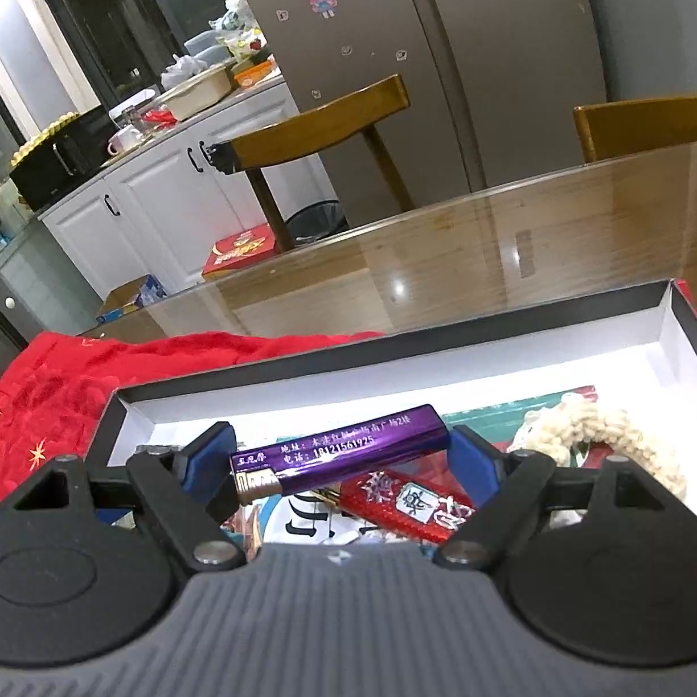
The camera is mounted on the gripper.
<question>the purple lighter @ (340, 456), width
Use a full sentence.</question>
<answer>The purple lighter @ (340, 456) has a width of 17 mm.</answer>
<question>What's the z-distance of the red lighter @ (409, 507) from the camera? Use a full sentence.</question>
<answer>The estimated depth of the red lighter @ (409, 507) from the camera is 152 mm.</answer>
